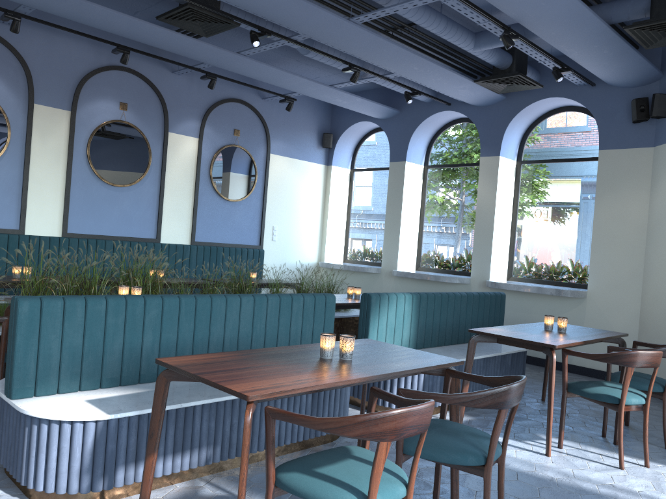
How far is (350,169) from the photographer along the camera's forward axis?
10.3 meters

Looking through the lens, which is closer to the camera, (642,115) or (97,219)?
(642,115)

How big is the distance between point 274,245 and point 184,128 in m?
2.36

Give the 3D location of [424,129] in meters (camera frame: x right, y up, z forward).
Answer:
(1.41, 1.85, 8.87)

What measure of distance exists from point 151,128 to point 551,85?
5.24m

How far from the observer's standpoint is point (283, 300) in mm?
3968

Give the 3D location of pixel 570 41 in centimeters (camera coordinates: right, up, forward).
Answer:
(221, 194, 536)

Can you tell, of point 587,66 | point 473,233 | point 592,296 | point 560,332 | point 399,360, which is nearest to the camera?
point 399,360

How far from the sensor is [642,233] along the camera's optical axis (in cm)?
646

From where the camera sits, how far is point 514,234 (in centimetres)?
807

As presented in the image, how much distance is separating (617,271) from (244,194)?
207 inches

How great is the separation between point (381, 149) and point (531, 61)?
305 cm

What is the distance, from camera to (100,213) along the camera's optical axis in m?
7.32

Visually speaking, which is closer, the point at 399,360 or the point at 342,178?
the point at 399,360

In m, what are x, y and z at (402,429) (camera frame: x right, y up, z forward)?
(0.24, -0.62, 1.97)

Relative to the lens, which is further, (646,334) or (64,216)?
(64,216)

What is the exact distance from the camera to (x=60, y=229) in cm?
699

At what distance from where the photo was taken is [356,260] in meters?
10.2

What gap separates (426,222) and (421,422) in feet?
23.9

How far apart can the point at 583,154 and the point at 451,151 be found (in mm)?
2020

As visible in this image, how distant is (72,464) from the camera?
8.72 ft

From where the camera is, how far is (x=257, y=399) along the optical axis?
6.95 feet

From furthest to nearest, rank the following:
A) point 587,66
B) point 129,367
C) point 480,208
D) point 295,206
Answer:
point 295,206 → point 480,208 → point 587,66 → point 129,367
